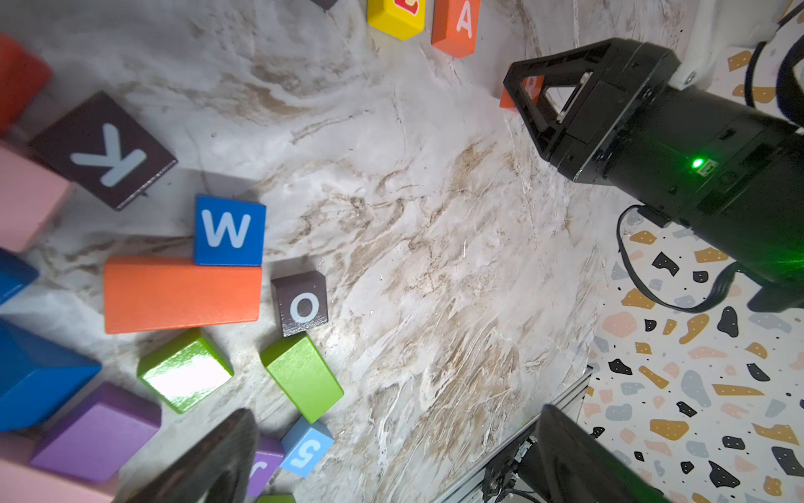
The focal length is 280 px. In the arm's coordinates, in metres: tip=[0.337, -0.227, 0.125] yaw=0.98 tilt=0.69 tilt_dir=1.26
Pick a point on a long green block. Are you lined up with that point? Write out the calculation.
Long green block: at (185, 369)
Spot straight below the gripper: (296, 313)
Gap right in the picture ≈ -0.056 m
Gap up in the picture ≈ -0.011 m
Picture right, in the arm's axes = (cos(yaw), sin(yaw)) = (cos(0.98), sin(0.98)) = (0.557, 0.830)
Picture up, in the arm's axes = (-sin(yaw), cos(yaw)) = (-0.830, 0.557)
Move = gap right · picture right + gap up · picture up = -0.056 · (0.557, 0.830) + (-0.011) · (-0.830, 0.557) = (-0.022, -0.053) m
New position = tip + move = (0.337, -0.227) + (-0.022, -0.053) = (0.315, -0.280) m
Length of the move = √((-0.022)² + (-0.053)²) = 0.057 m
Lined up (within 0.02 m)? 0.057 ≥ 0.02, so no
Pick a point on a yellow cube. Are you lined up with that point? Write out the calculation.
Yellow cube: at (395, 16)
Spot straight below the gripper: (296, 313)
Gap right in the picture ≈ 0.066 m
Gap up in the picture ≈ 0.153 m
Picture right, in the arm's axes = (cos(yaw), sin(yaw)) = (cos(0.98), sin(0.98)) = (0.557, 0.830)
Picture up, in the arm's axes = (-sin(yaw), cos(yaw)) = (-0.830, 0.557)
Move = gap right · picture right + gap up · picture up = 0.066 · (0.557, 0.830) + 0.153 · (-0.830, 0.557) = (-0.090, 0.140) m
New position = tip + move = (0.337, -0.227) + (-0.090, 0.140) = (0.247, -0.087) m
Length of the move = √((-0.090)² + 0.140²) = 0.166 m
Lined up (within 0.02 m)? 0.166 ≥ 0.02, so no
